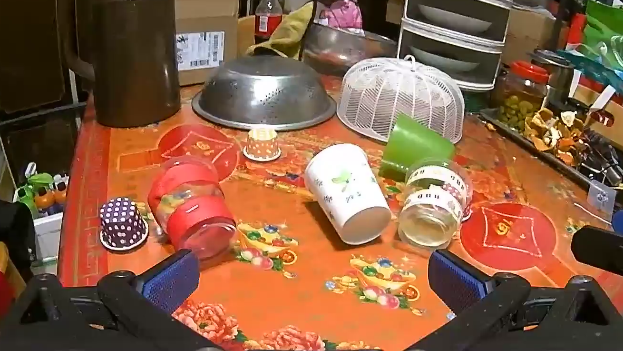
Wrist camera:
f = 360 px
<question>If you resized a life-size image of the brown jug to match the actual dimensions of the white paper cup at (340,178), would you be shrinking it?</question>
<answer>Yes</answer>
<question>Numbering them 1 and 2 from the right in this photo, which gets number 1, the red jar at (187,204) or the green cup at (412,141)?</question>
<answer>The green cup</answer>
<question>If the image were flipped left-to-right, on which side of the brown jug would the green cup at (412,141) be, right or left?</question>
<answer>Left</answer>
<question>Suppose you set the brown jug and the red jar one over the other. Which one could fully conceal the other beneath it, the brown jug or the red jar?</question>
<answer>The brown jug</answer>
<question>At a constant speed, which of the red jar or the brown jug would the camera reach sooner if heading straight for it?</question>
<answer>The red jar</answer>
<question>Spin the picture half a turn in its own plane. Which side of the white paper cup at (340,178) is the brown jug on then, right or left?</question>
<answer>Right</answer>
